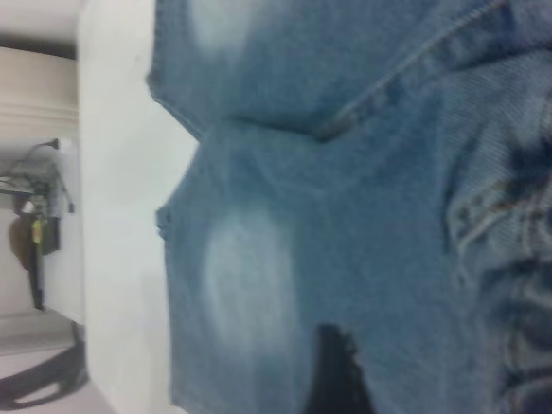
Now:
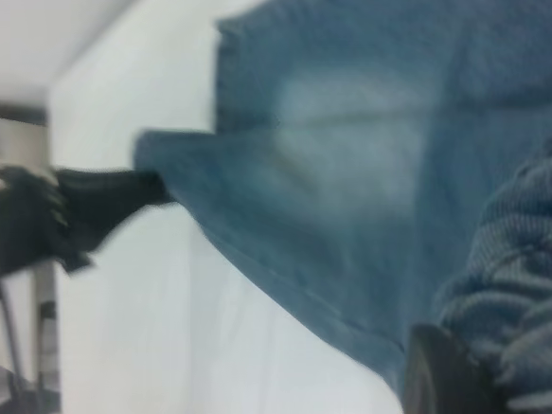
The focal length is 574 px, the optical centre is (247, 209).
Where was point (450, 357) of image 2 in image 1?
on the gripper
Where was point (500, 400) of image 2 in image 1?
on the gripper
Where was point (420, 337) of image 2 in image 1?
on the gripper
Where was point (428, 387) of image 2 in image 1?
on the gripper
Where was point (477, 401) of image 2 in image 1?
on the gripper
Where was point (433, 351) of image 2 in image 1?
on the gripper
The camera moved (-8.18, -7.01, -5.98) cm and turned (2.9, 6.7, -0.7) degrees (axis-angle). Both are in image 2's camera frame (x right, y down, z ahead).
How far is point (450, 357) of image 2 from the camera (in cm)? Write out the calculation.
In image 1: it moves with the camera, so can't triangulate
Depth ~ 11.0 cm
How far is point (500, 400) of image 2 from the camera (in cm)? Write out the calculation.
In image 1: it moves with the camera, so can't triangulate
Depth ~ 9.7 cm
